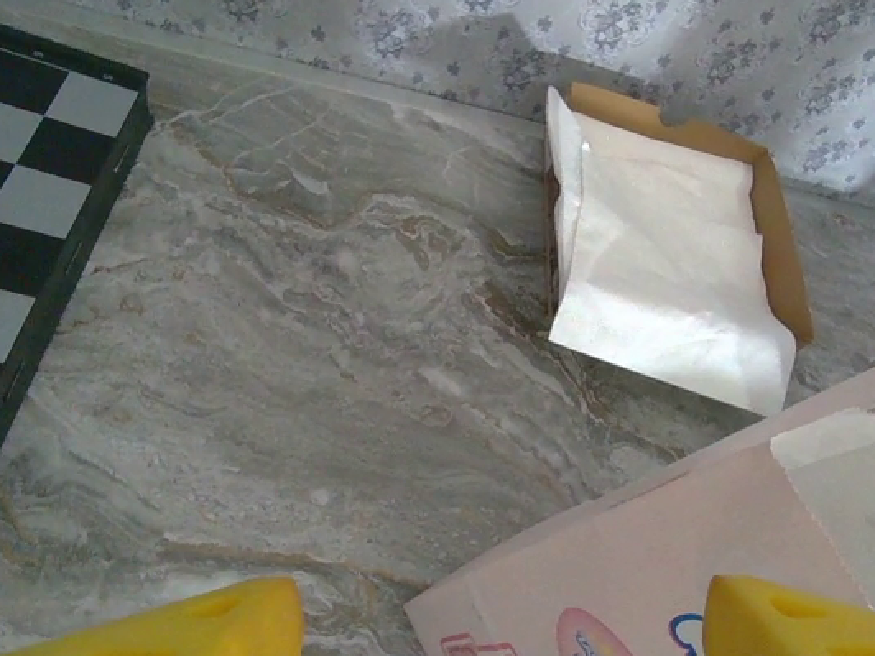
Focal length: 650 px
forward gap from the jaw tips along the approach axis to the checkerboard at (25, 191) = 0.298 m
the checkerboard lateral side relative to the gripper = Left
